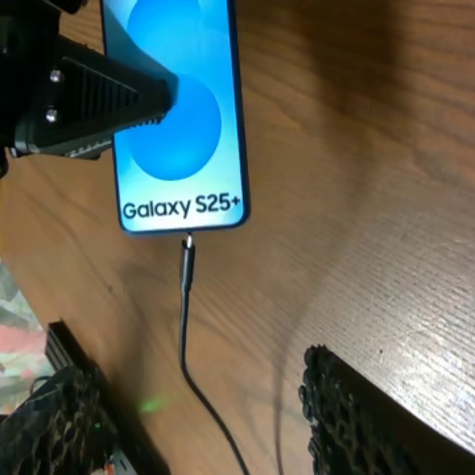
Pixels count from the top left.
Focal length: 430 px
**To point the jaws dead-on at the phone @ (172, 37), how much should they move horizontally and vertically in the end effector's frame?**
Left 0.5 centimeters; up 7.3 centimeters.

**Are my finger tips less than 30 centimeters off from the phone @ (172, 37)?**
Yes.

